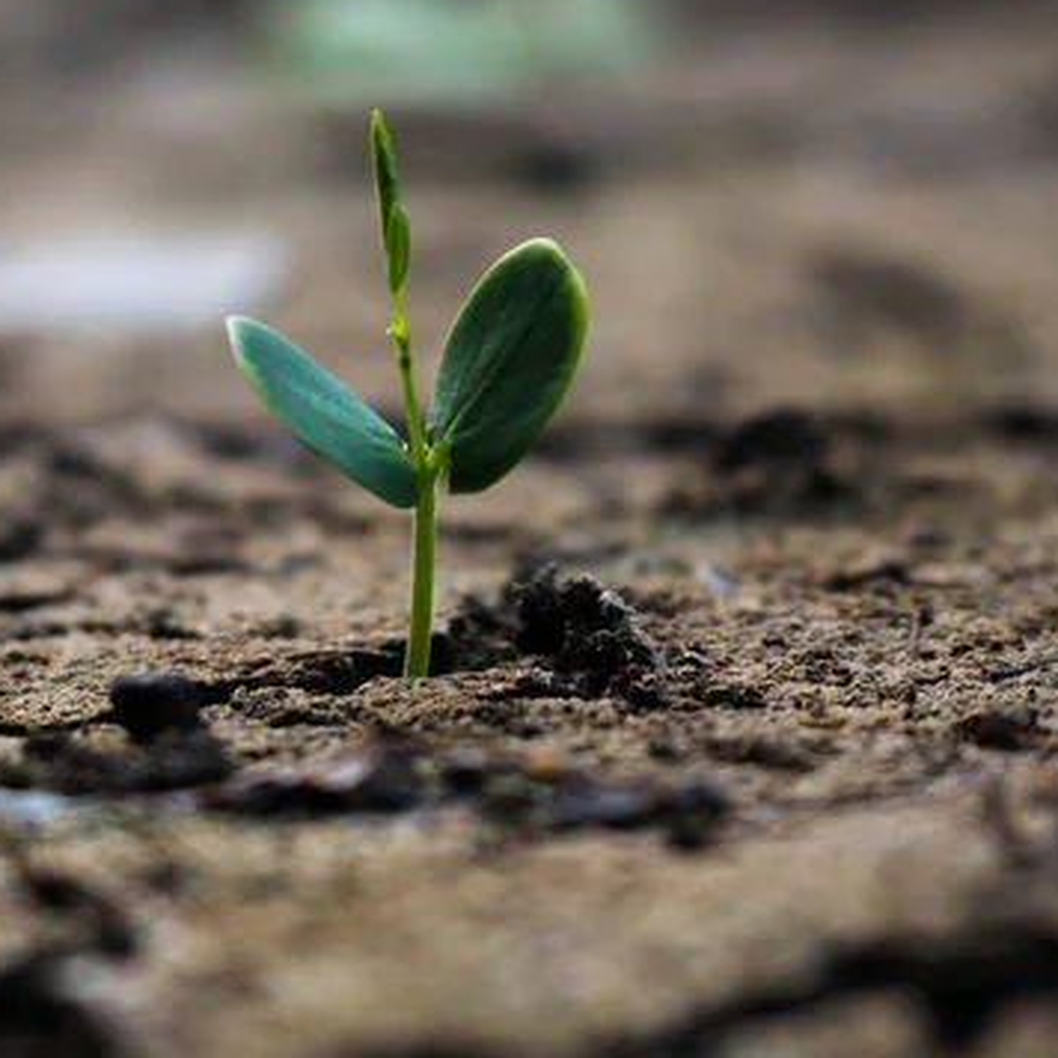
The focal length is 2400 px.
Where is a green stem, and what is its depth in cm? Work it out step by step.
Pixel: (423, 509)
Edges: (396, 295), (426, 676)
Span in the image = √((426 − 396)² + (676 − 295)²) = 382 px
Real span ≈ 3.4 cm
Distance from the camera = focal length × real span / span in the image = 2400 × 3.4 / 382 = 21.4 cm
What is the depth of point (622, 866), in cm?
18.6
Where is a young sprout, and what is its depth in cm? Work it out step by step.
Pixel: (465, 393)
Edges: (411, 673), (524, 245)
Span in the image = √((524 − 411)² + (673 − 245)²) = 443 px
Real span ≈ 4.0 cm
Distance from the camera = focal length × real span / span in the image = 2400 × 4.0 / 443 = 21.7 cm
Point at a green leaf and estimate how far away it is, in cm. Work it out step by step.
Pixel: (506, 364)
Edges: (456, 491), (554, 242)
Span in the image = √((554 − 456)² + (491 − 242)²) = 268 px
Real span ≈ 2.4 cm
Distance from the camera = focal length × real span / span in the image = 2400 × 2.4 / 268 = 21.5 cm
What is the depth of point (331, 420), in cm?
21.5
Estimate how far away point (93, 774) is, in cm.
20.3
